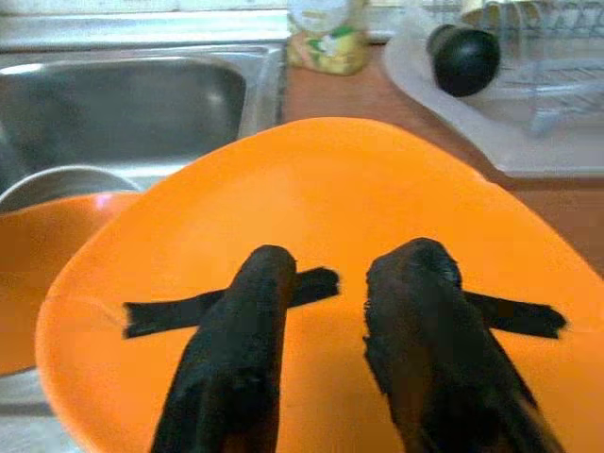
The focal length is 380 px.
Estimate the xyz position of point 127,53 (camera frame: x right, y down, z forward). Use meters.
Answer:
(-0.204, -0.197, 0.445)

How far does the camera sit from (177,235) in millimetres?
194

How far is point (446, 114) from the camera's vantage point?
0.277m

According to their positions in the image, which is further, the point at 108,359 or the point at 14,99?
the point at 14,99

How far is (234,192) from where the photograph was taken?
21.7 centimetres

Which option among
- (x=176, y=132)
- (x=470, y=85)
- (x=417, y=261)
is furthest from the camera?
(x=176, y=132)

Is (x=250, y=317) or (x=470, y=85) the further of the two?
(x=470, y=85)

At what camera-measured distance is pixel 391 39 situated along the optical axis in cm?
43.2

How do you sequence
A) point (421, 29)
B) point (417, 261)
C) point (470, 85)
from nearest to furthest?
point (417, 261) → point (470, 85) → point (421, 29)

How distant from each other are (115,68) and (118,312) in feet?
1.231

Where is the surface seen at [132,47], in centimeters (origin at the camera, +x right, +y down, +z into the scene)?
(-20.5, -21.1, 45.9)

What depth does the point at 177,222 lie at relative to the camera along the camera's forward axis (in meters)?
0.200

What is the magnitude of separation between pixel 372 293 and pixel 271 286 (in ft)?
0.098

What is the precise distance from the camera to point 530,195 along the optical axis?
0.763 ft

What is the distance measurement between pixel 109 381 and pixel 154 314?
3.2 cm

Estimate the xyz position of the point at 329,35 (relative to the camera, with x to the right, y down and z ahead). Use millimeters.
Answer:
(28, -179, 365)

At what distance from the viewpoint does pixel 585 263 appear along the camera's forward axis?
6.71 inches

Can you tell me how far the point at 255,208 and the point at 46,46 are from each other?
441 mm

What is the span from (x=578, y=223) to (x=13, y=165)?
57.0cm

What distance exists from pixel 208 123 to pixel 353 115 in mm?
195

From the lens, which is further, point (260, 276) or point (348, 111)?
point (348, 111)

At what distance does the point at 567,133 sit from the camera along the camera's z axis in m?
0.262

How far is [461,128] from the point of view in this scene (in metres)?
0.263
